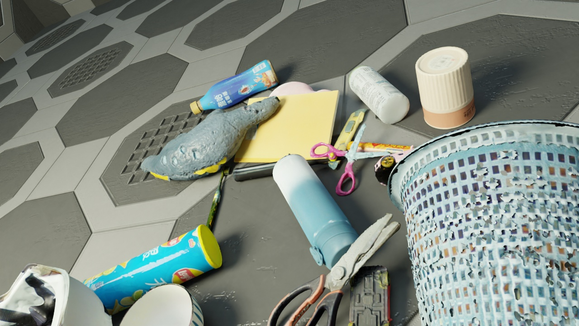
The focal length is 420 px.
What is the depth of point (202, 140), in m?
0.784
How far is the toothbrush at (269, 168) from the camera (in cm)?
73.9
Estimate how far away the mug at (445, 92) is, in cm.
68.3
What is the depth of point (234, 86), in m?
0.961
